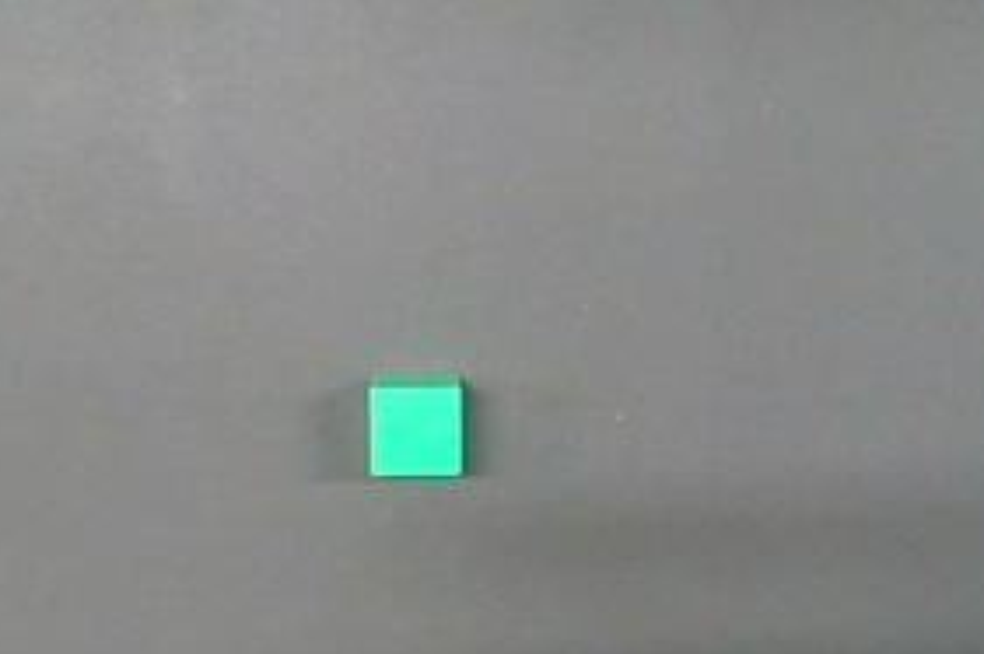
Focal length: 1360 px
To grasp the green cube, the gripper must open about 38 mm.
